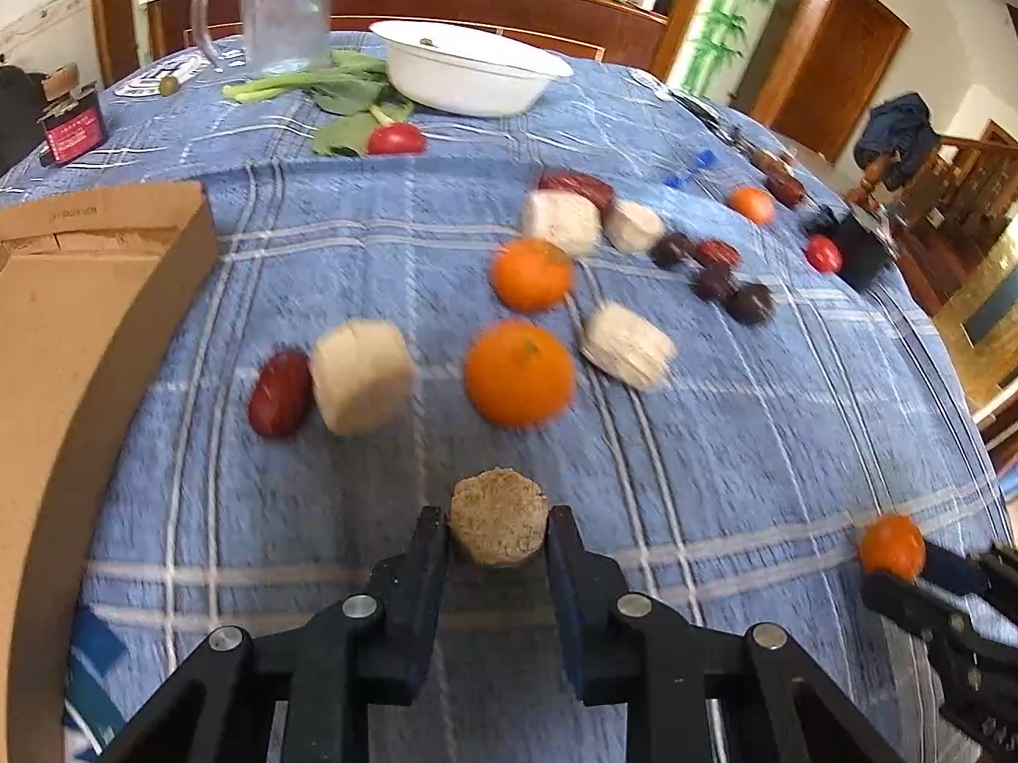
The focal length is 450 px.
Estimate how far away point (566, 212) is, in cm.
18.4
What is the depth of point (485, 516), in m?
0.12
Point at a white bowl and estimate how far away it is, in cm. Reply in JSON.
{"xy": [452, 67], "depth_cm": 22.9}
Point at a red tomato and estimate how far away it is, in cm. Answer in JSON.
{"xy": [398, 137], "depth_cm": 21.1}
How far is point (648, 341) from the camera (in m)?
0.16
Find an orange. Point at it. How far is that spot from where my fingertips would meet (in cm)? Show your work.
Where the fingertips would meet: pixel (496, 518), depth ≈ 13.1 cm
Orange: pixel (517, 369), depth ≈ 13.6 cm
Ahead = object depth - fingertip depth = 13.6 - 13.1 = 0.5 cm
Right of the fingertips ≈ 0.6 cm
Down from the fingertips ≈ -4.5 cm
Distance = sqrt(ahead^2 + right^2 + down^2) = sqrt(0.5^2 + 0.6^2 + (-4.5)^2) = 4.6 cm
